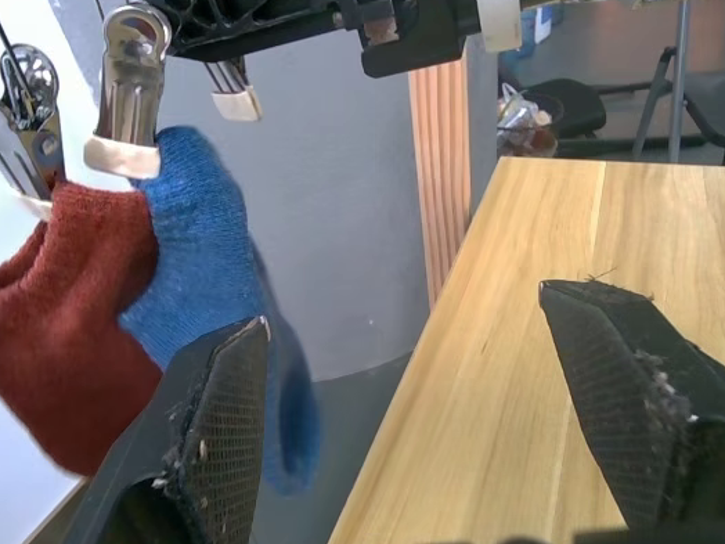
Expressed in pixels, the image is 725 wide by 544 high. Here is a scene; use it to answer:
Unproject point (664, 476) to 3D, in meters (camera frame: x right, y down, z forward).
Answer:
(0.038, 0.025, 0.066)

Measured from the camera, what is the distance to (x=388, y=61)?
147 mm

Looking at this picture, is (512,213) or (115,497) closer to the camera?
(115,497)

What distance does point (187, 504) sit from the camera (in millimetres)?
64

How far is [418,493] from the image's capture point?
285 millimetres

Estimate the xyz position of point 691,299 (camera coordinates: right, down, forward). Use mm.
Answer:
(224, 19, 366)

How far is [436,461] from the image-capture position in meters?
0.297

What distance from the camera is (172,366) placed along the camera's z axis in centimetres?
8.4

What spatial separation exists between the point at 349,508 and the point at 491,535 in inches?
2.87

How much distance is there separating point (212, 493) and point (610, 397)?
0.190ft

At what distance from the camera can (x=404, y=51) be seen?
0.146 m

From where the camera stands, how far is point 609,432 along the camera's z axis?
8.0cm

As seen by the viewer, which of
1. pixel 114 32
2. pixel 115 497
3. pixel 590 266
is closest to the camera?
pixel 115 497

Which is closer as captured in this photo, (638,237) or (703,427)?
(703,427)

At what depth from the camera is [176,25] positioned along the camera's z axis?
132 mm

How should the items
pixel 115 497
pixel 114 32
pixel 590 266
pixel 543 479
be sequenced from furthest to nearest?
1. pixel 590 266
2. pixel 543 479
3. pixel 114 32
4. pixel 115 497

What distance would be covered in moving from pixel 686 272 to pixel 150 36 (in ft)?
1.270

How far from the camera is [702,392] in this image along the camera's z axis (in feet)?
0.212

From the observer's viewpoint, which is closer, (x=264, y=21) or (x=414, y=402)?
(x=264, y=21)

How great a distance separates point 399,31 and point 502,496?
0.234m

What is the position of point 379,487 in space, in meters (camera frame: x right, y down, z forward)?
(0.010, 0.116, 0.289)

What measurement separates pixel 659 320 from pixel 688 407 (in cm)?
1.9

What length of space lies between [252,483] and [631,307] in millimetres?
67
